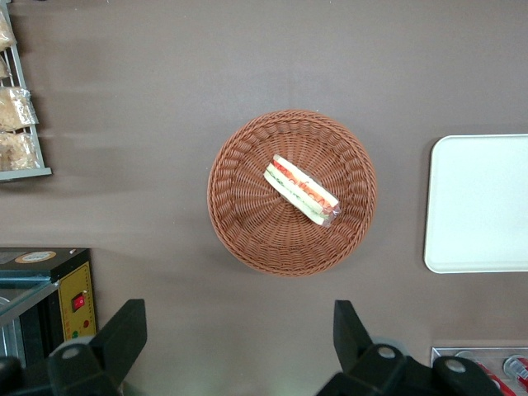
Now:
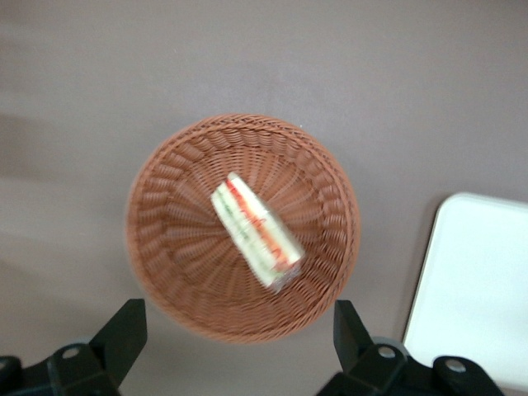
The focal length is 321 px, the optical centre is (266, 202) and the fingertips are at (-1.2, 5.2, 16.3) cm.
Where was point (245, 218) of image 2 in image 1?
[293, 183]
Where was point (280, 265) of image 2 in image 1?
[326, 209]
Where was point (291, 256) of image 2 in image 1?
[332, 202]
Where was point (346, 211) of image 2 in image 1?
[363, 165]
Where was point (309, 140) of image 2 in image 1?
[327, 120]
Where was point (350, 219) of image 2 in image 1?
[367, 171]
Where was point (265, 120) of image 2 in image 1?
[293, 112]
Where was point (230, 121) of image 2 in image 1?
[269, 118]
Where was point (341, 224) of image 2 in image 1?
[361, 176]
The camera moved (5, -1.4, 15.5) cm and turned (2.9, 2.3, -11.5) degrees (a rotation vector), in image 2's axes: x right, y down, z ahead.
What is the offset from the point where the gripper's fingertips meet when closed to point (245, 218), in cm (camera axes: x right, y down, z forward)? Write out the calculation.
Same point in image 1: (293, 183)
Lens distortion: small
Corrected for the turn = (293, 183) rotated by (-2.9, -2.3, 11.5) degrees = (282, 204)
Disparity in x = 282 - 245 = 37 px
Pixels from centre = 282 - 266 = 16 px
Depth = (focal length × move right - pixels from centre × move ahead) / disparity = (321 × 5 - 16 × 15.5) / 37 = (1605 - 248) / 37 = 1357 / 37 = 36.7 cm
Right of the camera = (x - centre x) × depth / focal length = (245 - 266) × 36.7 / 321 = -2.4 cm
Down from the camera = (y - centre y) × depth / focal length = (218 - 202) × 36.7 / 321 = 1.8 cm
From the fingertips = (right, down, depth) - fingertips = (-2.4, 1.8, 36.7) - (-1.2, 5.2, 16.3) = (-1.2, -3.4, 20.4) cm
Would closing now pinch that exact spot? no
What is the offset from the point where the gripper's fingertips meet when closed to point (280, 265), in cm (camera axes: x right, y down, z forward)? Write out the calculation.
Same point in image 1: (326, 209)
Lens distortion: small
Corrected for the turn = (326, 209) rotated by (-2.9, -2.3, 11.5) degrees = (309, 236)
Disparity in x = 309 - 280 = 29 px
Pixels from centre = 309 - 266 = 43 px
Depth = (focal length × move right - pixels from centre × move ahead) / disparity = (321 × 5 - 43 × 15.5) / 29 = (1605 - 666.5) / 29 = 938.5 / 29 = 32.4 cm
Right of the camera = (x - centre x) × depth / focal length = (280 - 266) × 32.4 / 321 = 1.4 cm
Down from the camera = (y - centre y) × depth / focal length = (265 - 202) × 32.4 / 321 = 6.4 cm
From the fingertips = (right, down, depth) - fingertips = (1.4, 6.4, 32.4) - (-1.2, 5.2, 16.3) = (2.6, 1.2, 16.1) cm
Would closing now pinch that exact spot? no
